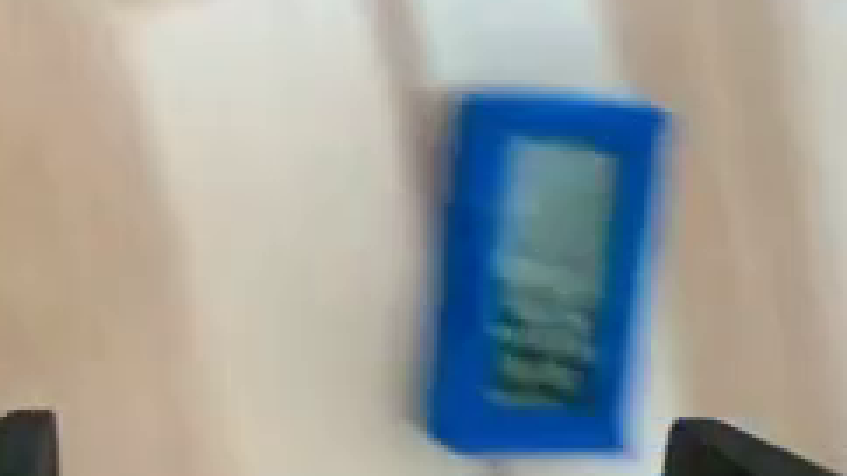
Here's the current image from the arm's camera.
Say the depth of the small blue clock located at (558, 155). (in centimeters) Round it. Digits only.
19
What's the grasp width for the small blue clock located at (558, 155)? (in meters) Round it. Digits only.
0.04
